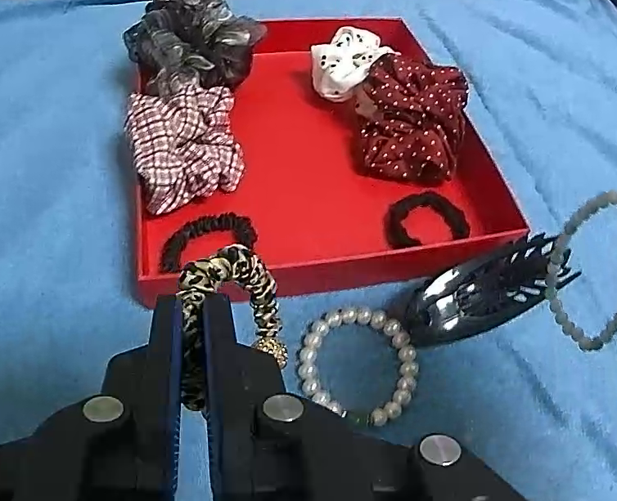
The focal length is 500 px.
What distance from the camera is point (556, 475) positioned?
24.3cm

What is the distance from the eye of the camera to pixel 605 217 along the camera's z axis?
0.358 m

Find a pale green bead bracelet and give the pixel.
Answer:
(599, 279)

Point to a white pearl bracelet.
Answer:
(358, 365)

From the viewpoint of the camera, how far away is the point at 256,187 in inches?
12.94

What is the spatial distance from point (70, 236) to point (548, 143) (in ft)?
1.255

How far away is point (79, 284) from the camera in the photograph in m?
0.270

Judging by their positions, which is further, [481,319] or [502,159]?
[502,159]

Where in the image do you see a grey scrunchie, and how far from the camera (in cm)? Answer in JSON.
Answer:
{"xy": [194, 38], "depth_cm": 33.2}

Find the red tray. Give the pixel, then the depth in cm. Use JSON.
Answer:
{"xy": [313, 157], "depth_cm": 35.1}

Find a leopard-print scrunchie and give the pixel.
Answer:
(239, 279)

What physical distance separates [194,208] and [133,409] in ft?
0.795

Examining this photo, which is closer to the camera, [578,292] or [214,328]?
[214,328]

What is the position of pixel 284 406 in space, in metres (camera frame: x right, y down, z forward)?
(-0.003, 0.027, 0.085)

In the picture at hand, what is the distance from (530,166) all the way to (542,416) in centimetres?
20.2

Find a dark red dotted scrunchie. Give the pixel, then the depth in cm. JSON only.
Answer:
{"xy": [407, 124], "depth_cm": 33.5}

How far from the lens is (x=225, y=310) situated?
4.62 inches

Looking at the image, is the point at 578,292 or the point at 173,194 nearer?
the point at 173,194

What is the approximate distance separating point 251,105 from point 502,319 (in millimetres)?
239

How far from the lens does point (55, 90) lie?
362 mm

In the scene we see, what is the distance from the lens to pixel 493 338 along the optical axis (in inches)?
11.42

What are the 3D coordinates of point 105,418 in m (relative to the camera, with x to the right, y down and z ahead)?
(-0.031, 0.028, 0.074)

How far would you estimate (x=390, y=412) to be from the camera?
0.253 meters
